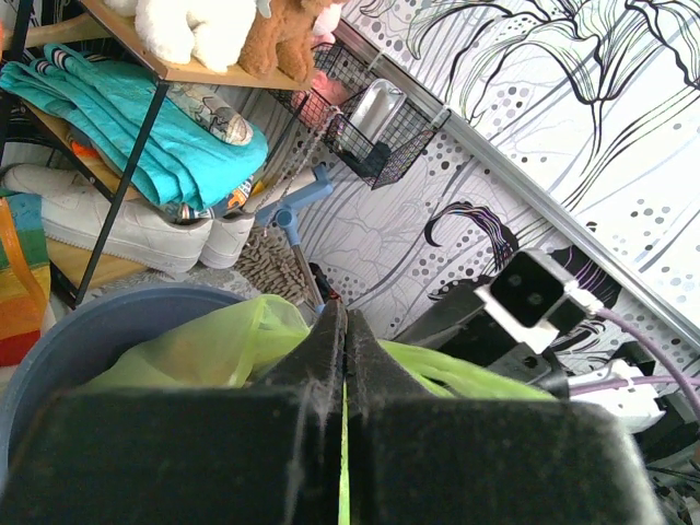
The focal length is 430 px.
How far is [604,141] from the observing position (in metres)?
0.673

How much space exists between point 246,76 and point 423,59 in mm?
383

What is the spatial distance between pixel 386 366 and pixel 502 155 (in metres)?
0.738

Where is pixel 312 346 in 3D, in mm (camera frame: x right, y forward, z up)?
(-9, 103, -19)

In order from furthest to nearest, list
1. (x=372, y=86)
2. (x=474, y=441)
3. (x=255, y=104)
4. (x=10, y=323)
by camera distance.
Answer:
1. (x=255, y=104)
2. (x=372, y=86)
3. (x=10, y=323)
4. (x=474, y=441)

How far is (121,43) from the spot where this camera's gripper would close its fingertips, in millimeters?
434

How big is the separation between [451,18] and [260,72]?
1.282 ft

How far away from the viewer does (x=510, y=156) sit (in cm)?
74.6

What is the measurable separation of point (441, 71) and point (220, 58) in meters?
0.439

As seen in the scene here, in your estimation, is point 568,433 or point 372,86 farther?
point 372,86

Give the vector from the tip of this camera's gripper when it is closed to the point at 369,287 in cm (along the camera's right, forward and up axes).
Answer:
(4.6, 81.4, -2.4)

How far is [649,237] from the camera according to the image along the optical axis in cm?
68.2

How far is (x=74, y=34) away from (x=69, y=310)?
0.368 meters

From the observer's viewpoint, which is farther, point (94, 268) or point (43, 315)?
point (94, 268)

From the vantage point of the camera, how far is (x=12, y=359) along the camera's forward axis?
457 mm

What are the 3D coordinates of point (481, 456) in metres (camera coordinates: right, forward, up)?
(0.010, 0.032, -0.014)

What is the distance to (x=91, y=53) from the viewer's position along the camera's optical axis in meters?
0.576

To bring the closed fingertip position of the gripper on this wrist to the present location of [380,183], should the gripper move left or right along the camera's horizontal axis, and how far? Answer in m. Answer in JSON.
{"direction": "right", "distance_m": 0.056}

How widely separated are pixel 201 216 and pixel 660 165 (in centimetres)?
69.2

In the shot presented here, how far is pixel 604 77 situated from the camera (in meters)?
0.650

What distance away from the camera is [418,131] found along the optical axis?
778 mm

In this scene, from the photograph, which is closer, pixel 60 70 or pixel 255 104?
pixel 60 70

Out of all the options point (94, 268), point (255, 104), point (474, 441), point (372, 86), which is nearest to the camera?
point (474, 441)

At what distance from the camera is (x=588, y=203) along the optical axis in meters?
0.709

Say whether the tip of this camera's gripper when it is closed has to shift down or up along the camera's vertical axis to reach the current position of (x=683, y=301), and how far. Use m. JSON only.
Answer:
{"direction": "down", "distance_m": 0.037}

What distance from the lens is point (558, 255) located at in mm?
756

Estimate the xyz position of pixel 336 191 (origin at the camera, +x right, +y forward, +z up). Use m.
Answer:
(-0.029, 0.934, 0.170)
